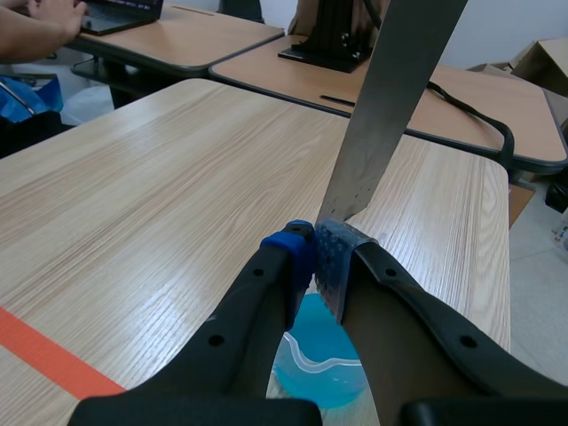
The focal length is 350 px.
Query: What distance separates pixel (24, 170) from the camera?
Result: About 42.2 cm.
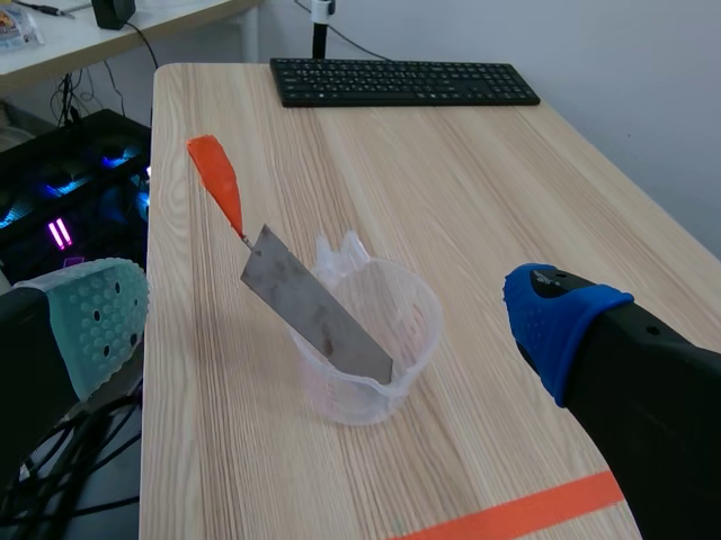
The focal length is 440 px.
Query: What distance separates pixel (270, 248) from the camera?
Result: About 24.4 cm.
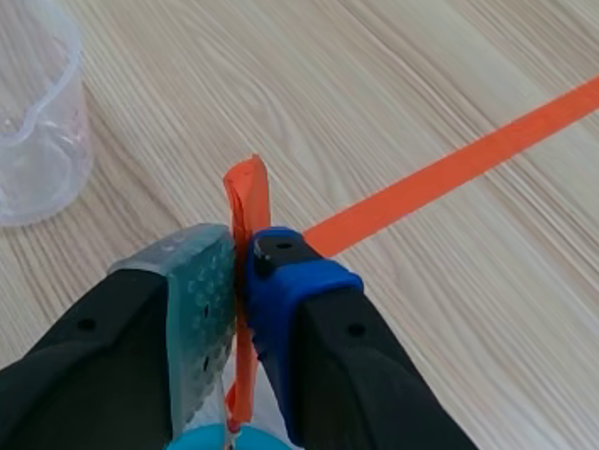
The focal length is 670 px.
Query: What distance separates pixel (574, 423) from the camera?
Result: About 30.5 cm.
